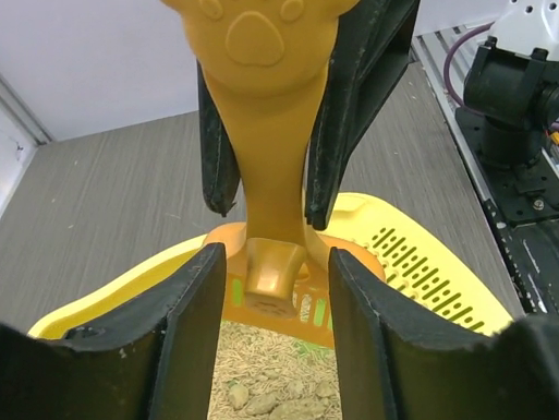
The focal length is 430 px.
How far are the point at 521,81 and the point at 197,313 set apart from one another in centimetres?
40.9

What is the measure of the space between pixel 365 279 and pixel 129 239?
1.735ft

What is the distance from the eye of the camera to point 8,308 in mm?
560

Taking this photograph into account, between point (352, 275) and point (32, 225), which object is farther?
point (32, 225)

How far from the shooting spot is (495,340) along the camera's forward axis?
0.135 ft

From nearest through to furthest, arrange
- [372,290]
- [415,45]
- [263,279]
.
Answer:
[372,290], [263,279], [415,45]

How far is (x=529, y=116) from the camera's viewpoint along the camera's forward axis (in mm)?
406

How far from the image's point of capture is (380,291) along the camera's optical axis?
0.100 meters

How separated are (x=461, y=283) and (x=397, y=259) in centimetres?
5.4

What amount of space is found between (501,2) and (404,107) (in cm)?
26.6

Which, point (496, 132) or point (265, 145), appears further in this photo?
point (496, 132)

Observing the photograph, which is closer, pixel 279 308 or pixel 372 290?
pixel 372 290

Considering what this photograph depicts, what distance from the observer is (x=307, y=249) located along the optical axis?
0.150 metres

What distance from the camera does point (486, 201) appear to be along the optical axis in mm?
479

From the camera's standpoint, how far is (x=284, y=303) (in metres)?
0.145

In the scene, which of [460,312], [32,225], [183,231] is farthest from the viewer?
[32,225]

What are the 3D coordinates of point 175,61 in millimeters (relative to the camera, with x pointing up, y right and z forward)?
(255, -178, 730)

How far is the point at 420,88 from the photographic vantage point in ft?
2.088

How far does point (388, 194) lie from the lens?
52.4 centimetres

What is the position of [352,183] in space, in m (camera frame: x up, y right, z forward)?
(0.034, 0.094, 0.549)

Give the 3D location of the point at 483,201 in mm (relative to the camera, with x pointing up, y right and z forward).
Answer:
(10, 233, 485)

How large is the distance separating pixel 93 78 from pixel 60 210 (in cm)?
24.9

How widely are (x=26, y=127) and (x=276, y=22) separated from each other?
2.896 feet
